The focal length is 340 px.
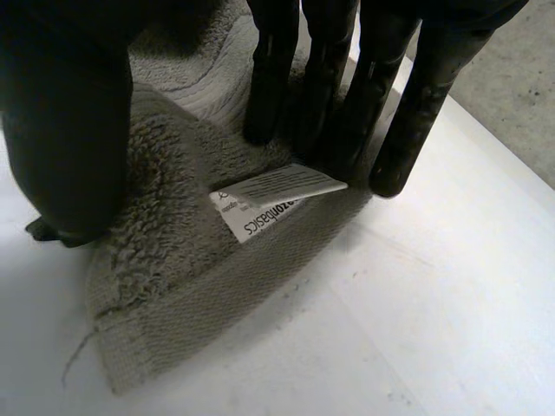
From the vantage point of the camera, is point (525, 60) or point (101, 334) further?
point (525, 60)

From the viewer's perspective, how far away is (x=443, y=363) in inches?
5.39

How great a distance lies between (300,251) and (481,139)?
44.6cm

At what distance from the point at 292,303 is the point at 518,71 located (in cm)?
58.3

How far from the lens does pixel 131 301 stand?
0.288 feet

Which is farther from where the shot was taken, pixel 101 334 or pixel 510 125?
pixel 510 125

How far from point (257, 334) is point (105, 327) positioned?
0.140ft

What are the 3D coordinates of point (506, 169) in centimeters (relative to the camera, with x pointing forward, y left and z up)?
(42.4, -29.1, 4.5)

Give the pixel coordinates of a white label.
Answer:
(270, 195)

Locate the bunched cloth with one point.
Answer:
(174, 261)

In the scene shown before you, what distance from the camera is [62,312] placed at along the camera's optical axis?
0.274 ft

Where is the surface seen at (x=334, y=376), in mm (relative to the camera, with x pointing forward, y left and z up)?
(108, -19, -55)

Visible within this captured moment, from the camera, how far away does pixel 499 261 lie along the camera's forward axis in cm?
22.9

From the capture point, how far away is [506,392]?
14.6 cm

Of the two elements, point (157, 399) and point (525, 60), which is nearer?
point (157, 399)

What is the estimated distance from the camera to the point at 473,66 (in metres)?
0.545

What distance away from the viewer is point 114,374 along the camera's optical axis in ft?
0.264

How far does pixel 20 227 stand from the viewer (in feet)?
0.300

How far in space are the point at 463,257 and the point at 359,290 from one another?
103mm
